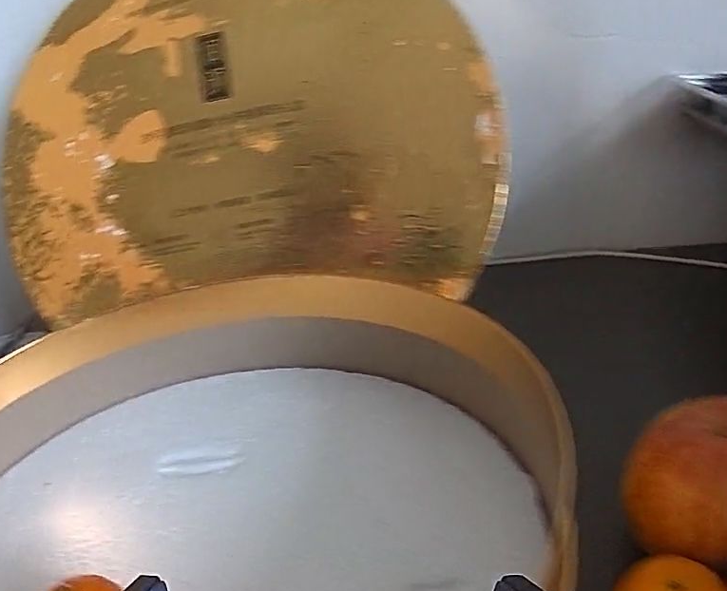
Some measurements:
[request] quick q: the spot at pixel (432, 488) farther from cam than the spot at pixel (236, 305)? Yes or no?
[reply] No.
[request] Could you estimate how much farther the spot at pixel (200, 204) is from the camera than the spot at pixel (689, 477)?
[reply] 8.5 inches.
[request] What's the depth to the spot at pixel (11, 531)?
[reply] Approximately 14.0 inches.
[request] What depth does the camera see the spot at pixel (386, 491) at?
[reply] 13.3 inches.
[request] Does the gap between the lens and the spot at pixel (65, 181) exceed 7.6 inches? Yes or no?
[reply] Yes.
